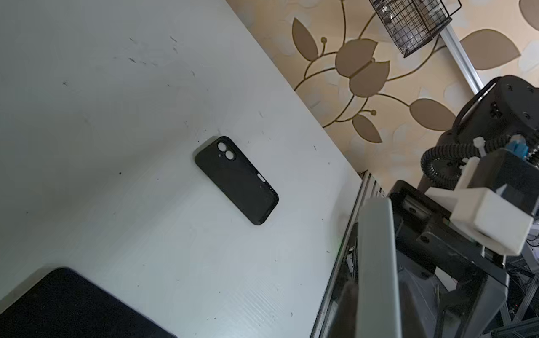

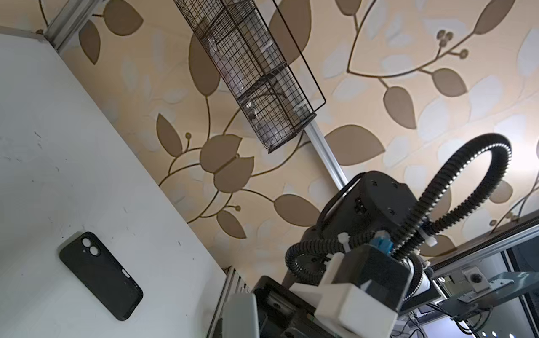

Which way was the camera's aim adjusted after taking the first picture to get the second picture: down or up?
Up.

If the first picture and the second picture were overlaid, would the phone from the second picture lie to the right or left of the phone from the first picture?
Left.

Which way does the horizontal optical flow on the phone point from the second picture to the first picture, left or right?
Right.

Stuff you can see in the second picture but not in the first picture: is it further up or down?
Up.

